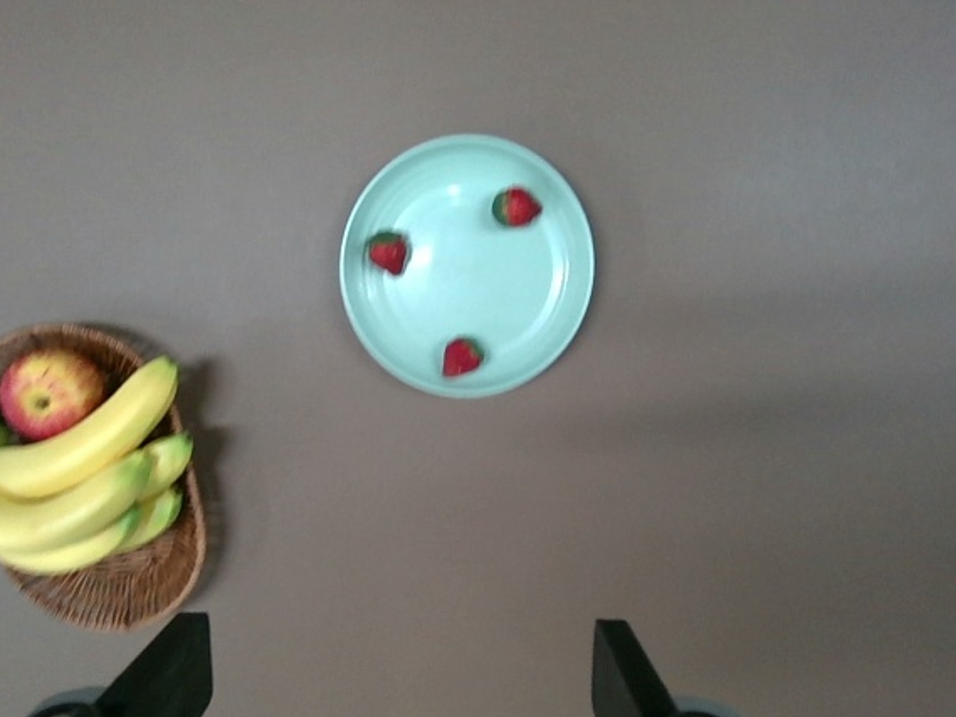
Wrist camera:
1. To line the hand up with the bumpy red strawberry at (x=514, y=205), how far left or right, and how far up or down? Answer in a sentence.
The offset is 0.063 meters right and 0.187 meters up.
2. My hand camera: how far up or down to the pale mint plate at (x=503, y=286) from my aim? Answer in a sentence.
Jog 0.130 meters up.
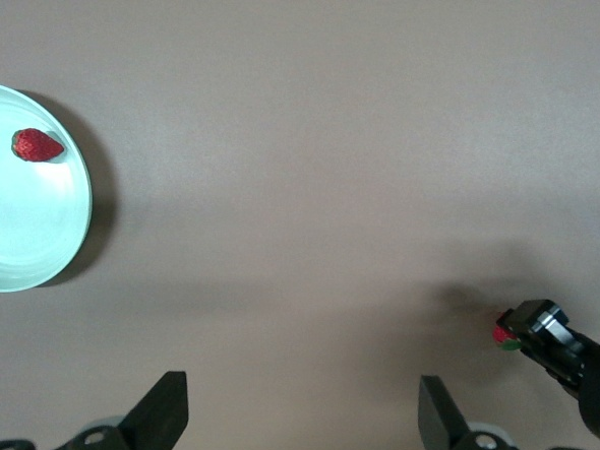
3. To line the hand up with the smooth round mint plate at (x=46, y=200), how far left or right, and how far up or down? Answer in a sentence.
The offset is 0.272 meters left and 0.090 meters up.
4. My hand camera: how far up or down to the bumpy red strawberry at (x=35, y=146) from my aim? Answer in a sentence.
Jog 0.138 meters up.
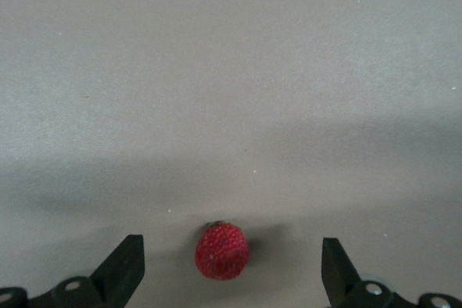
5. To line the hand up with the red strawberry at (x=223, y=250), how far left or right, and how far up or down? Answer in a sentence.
The offset is 0.006 meters left and 0.000 meters up.
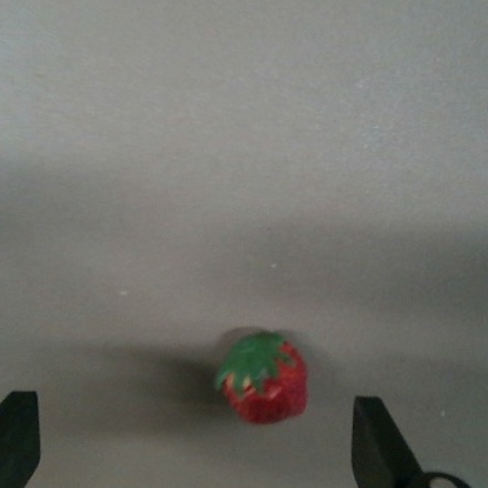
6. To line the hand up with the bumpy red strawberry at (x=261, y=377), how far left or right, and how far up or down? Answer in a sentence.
The offset is 0.021 meters right and 0.007 meters up.
